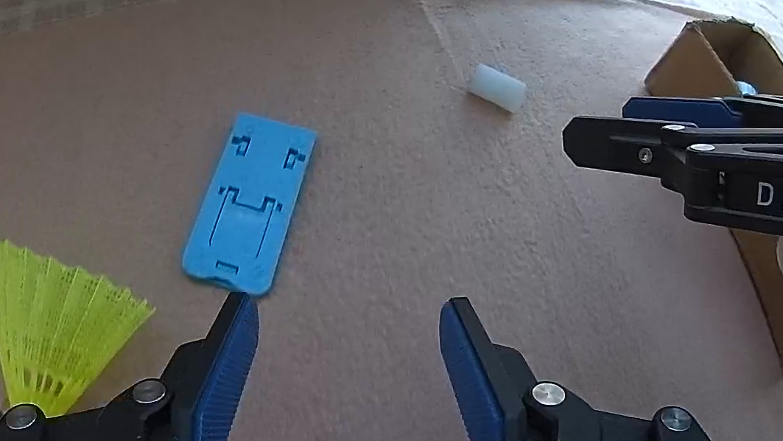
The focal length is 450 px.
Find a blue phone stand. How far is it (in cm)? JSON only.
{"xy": [248, 213], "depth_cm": 18.0}
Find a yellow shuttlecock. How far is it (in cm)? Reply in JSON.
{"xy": [53, 338], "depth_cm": 11.3}
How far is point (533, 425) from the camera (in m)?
0.066
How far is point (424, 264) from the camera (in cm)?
18.9
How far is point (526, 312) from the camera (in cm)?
18.5
